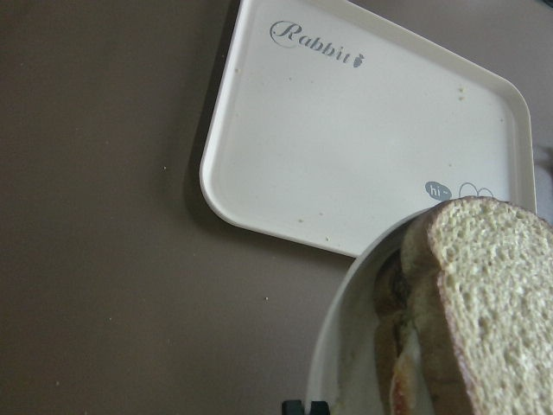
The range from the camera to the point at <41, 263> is 23 centimeters.
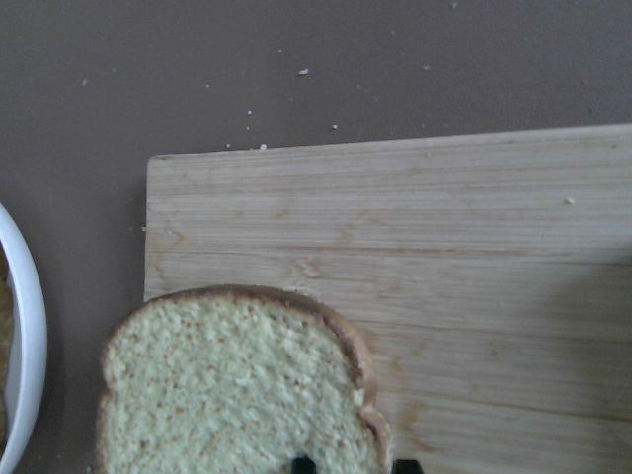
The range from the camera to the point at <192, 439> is 15 centimeters.
